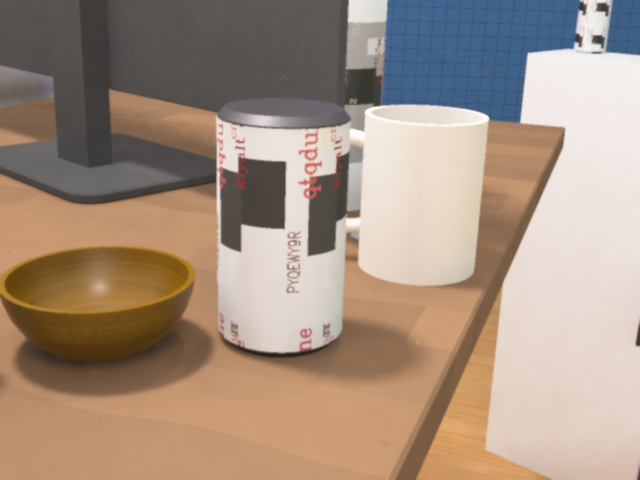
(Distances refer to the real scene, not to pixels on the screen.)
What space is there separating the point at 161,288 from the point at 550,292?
143.7 centimetres

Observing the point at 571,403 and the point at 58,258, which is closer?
the point at 58,258

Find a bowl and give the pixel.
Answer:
[96,290]

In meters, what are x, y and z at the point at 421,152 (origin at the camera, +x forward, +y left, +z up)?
(0.492, -0.061, 0.052)

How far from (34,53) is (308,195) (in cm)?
54.9

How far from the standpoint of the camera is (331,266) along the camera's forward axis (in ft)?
1.340

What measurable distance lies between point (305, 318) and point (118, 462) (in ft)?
0.396

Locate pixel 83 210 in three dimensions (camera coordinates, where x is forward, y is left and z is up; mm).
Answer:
(652, 187, 23)

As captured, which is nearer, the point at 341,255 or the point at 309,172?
the point at 309,172

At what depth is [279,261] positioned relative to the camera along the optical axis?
395 millimetres

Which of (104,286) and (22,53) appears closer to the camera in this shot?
(104,286)

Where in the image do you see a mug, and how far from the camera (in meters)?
(420,193), 0.500 meters

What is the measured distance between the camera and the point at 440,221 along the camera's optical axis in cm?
50.6

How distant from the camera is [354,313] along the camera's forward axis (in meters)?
0.472

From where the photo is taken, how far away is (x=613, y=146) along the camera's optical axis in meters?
1.600

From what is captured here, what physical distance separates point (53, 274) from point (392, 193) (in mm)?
204

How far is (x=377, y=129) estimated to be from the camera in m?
0.505

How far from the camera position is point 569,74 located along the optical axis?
1628 mm

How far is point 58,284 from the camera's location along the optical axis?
0.443 m
